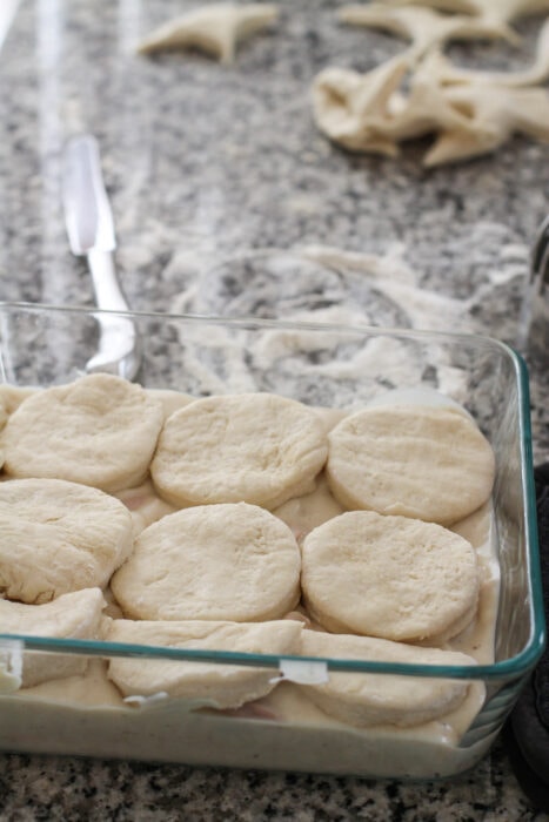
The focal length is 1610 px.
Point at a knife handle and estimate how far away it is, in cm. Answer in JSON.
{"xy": [111, 323], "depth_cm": 72.0}
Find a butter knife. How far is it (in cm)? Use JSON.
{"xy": [98, 256], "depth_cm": 81.3}
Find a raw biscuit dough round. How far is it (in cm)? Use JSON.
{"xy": [202, 674], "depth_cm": 55.2}
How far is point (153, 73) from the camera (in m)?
1.00
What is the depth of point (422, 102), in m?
0.91
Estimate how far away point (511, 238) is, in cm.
87.7
